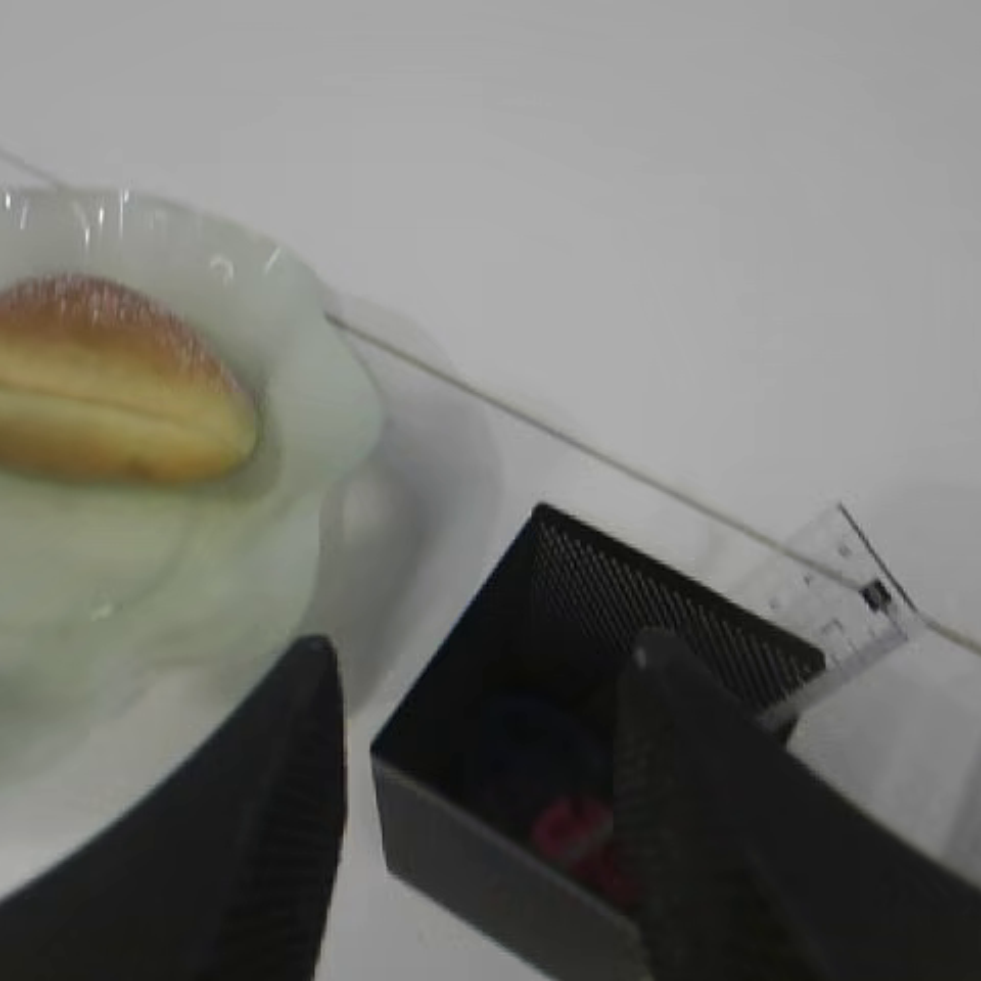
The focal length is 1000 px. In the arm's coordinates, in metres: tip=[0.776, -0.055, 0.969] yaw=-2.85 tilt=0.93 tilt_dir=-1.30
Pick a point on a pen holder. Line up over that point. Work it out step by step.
Pen holder: pixel (503, 861)
Going straight down, the gripper lands at: (455, 796)
Gap right in the picture ≈ 0.010 m
Gap up in the picture ≈ -0.010 m
Picture right, in the arm's axes = (cos(yaw), sin(yaw)) = (cos(-2.85), sin(-2.85)) = (-0.958, -0.287)
Picture up, in the arm's axes = (-sin(yaw), cos(yaw)) = (0.287, -0.958)
Move = gap right × picture right + gap up × picture up = 0.010 × (-0.958, -0.287) + (-0.010) × (0.287, -0.958) = (-0.012, 0.007) m
New position = tip + move = (0.776, -0.055) + (-0.012, 0.007) = (0.764, -0.048) m
Length of the move = √((-0.012)² + 0.007²) = 0.014 m
Lined up to begin with (within 0.02 m)? 0.014 < 0.02, so yes
